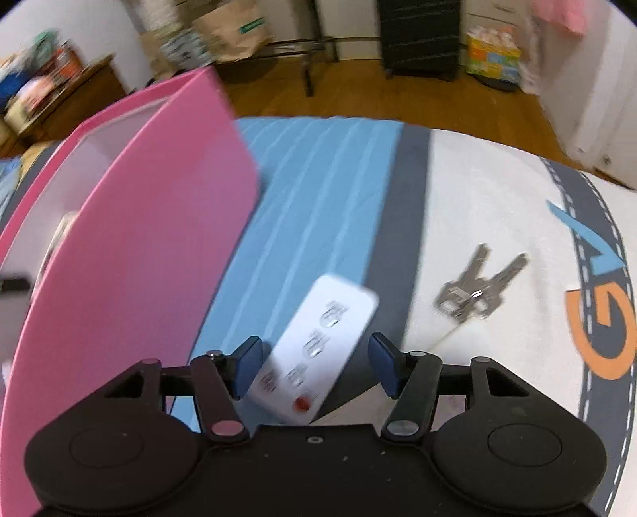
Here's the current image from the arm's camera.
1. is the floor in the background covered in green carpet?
it isn't green carpet, it's a brown wood-look floor.
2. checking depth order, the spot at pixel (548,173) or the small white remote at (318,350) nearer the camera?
the small white remote at (318,350)
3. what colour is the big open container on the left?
pink
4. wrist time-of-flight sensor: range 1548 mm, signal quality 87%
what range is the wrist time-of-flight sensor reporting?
it's reporting a range of 1548 mm.
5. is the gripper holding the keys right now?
no, the keys are lying on the fabric away from the gripper.
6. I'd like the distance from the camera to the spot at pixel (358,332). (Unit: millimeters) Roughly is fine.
approx. 162 mm
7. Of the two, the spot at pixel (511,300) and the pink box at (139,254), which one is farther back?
the spot at pixel (511,300)
